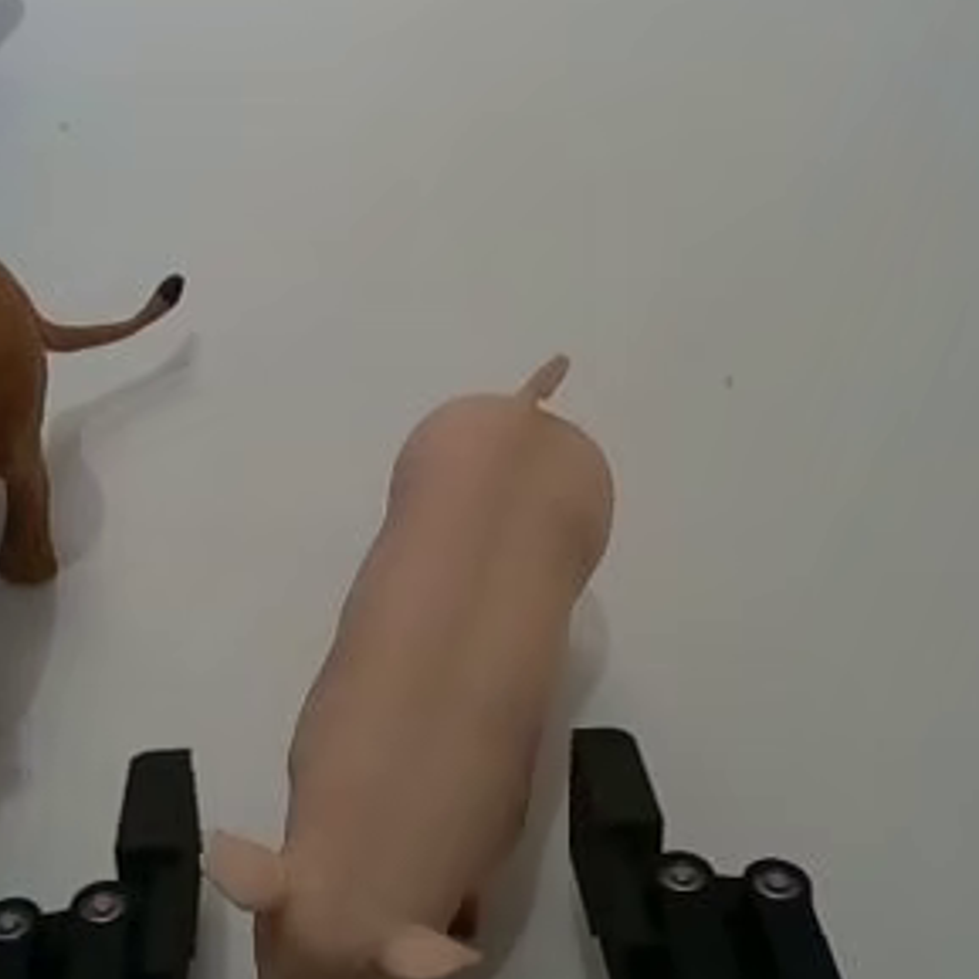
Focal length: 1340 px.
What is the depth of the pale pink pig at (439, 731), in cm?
16.7
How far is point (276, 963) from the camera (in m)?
0.150
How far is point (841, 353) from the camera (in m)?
0.239
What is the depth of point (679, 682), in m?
0.198
